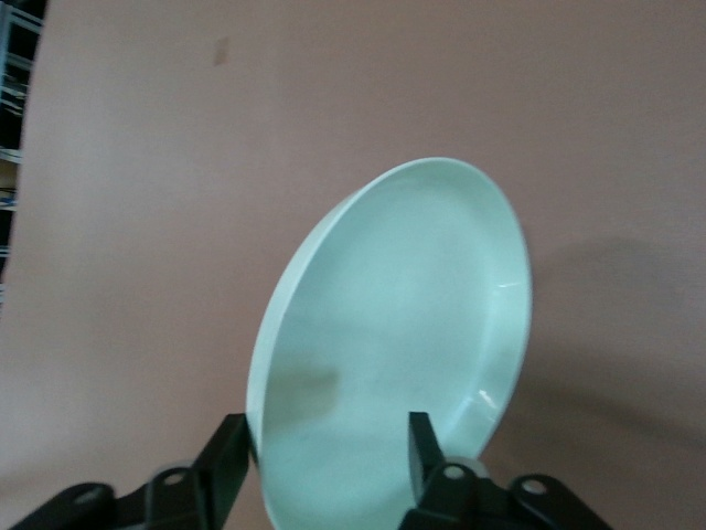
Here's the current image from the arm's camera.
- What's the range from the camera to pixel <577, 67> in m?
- About 0.244 m.
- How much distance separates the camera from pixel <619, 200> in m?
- About 0.226 m.
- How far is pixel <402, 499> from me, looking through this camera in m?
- About 0.197 m.
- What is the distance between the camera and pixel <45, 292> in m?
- About 0.769 m.
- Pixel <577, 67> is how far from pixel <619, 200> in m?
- About 0.082 m.
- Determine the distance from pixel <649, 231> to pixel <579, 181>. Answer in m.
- About 0.044 m.
